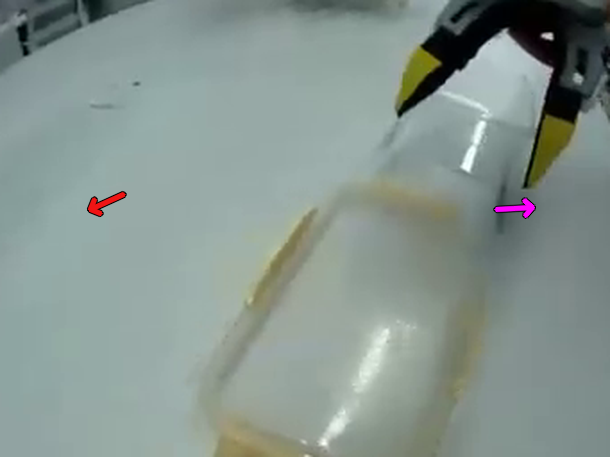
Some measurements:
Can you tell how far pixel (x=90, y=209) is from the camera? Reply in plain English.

Maybe 0.253 m.

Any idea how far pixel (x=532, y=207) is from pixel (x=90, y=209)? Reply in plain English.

About 0.344 m apart.

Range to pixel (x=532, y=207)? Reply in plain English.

Its depth is about 0.271 m.

